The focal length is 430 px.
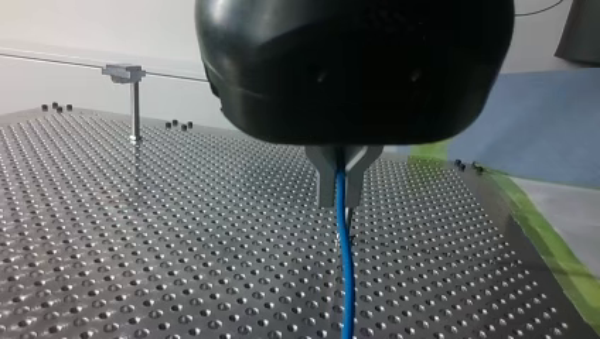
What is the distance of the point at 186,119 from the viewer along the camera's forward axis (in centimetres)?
128.4

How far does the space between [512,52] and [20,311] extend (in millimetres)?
1371

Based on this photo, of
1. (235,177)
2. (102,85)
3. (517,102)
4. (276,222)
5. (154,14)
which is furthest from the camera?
(154,14)

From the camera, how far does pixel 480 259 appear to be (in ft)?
1.372

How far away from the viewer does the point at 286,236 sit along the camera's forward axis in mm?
416

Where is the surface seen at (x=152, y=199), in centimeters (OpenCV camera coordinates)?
(-16.4, 1.8, 46.3)

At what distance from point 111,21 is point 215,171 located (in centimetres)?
115.3

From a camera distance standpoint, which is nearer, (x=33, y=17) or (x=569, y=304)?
(x=569, y=304)

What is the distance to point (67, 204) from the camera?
42.8 centimetres

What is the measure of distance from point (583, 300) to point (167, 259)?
1.155 ft

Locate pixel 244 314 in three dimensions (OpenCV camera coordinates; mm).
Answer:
(-42, 91, 296)

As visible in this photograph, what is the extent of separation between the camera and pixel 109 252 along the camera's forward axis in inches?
13.90

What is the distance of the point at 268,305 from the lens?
12.29 inches

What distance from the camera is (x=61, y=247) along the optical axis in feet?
1.149

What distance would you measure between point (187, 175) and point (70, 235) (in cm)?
19.2

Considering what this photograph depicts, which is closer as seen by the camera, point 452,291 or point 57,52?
point 452,291

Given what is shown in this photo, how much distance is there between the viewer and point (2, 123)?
2.205 ft

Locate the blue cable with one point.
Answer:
(347, 283)
